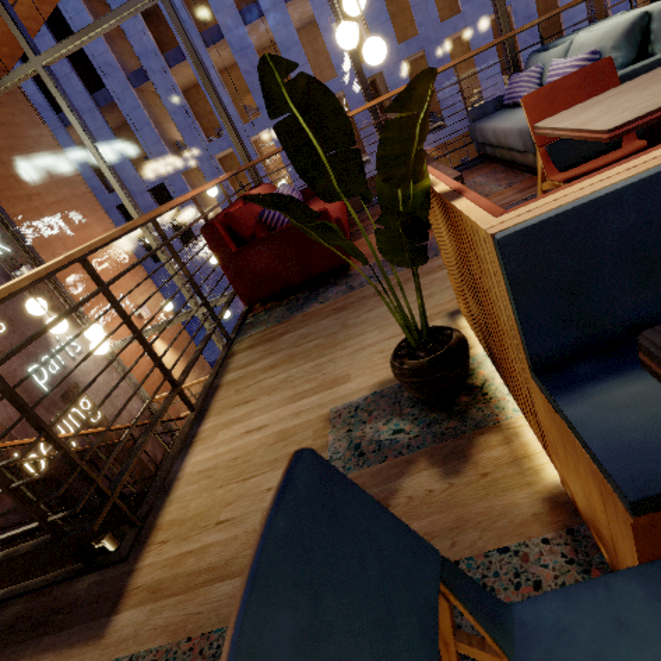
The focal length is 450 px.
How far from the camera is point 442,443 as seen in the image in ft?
5.37

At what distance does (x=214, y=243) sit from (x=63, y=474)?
4860mm

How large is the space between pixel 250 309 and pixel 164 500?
95.9 inches

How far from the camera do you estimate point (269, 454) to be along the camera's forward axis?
2079 millimetres

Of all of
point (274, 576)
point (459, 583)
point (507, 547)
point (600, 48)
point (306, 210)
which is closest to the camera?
point (274, 576)

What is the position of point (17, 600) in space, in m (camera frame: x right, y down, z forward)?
(-1.37, 1.19, 1.96)

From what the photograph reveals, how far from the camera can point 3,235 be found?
740 centimetres

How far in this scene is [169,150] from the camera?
23.4 meters

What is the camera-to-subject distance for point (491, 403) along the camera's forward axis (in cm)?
171

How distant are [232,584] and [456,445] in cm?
92

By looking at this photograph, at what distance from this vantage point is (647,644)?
512 mm

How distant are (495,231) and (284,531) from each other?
81 centimetres

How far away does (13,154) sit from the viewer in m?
8.37

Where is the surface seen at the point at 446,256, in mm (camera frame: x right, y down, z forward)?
(536, -331, 2051)

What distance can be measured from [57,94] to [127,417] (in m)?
5.15

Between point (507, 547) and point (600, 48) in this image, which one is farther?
point (600, 48)

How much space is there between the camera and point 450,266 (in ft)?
6.70

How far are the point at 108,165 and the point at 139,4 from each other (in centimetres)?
213

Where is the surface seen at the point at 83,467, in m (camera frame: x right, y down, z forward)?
(-1.02, 0.58, 1.87)

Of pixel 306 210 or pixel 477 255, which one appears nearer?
pixel 477 255

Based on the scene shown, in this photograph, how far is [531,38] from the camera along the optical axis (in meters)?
20.6

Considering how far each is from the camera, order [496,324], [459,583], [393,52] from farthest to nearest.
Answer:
[393,52], [496,324], [459,583]
